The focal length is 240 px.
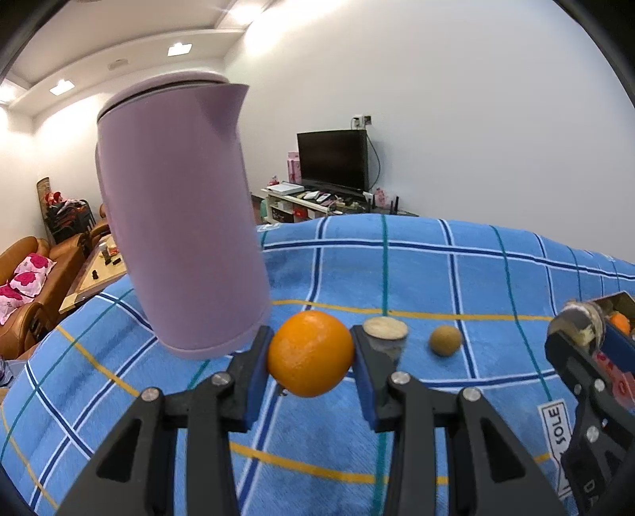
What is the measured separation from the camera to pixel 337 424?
0.14m

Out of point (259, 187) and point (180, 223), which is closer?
point (180, 223)

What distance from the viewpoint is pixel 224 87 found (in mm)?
119

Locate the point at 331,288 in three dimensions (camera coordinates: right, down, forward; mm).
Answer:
(23, 18, 265)

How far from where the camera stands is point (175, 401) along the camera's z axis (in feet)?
0.22

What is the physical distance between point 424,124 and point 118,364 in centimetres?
164.0

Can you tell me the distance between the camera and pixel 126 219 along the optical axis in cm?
13.7

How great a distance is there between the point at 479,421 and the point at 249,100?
369.8 centimetres

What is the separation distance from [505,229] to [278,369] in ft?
1.09

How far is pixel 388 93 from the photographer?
1230mm

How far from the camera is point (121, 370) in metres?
0.17

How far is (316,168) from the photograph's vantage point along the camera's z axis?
1.93m

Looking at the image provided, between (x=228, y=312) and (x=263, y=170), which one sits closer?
(x=228, y=312)

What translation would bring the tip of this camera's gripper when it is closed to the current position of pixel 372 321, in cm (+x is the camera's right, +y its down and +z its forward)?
(4.8, 0.3, 5.0)

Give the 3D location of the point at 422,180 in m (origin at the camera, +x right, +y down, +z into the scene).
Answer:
(0.705, -0.575, 1.338)

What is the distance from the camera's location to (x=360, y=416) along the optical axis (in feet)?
0.47

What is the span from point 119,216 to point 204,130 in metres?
0.09

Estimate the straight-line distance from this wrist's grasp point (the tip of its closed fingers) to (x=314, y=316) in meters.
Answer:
0.03

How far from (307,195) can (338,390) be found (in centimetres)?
192.3

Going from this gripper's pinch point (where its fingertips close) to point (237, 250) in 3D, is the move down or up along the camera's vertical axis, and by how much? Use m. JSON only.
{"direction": "up", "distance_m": 0.052}

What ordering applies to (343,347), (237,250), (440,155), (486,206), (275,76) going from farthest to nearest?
(275,76) > (440,155) > (486,206) > (237,250) > (343,347)

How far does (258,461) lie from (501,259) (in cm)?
31.4

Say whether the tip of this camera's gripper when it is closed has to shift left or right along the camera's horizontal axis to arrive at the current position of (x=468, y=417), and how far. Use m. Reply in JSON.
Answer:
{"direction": "right", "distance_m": 0.049}

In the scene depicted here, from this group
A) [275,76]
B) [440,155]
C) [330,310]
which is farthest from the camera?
[275,76]

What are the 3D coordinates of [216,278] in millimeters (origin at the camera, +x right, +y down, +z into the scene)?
(-73, 5, 178)

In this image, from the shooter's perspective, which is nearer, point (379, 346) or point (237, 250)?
point (379, 346)

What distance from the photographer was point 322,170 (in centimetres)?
186.7
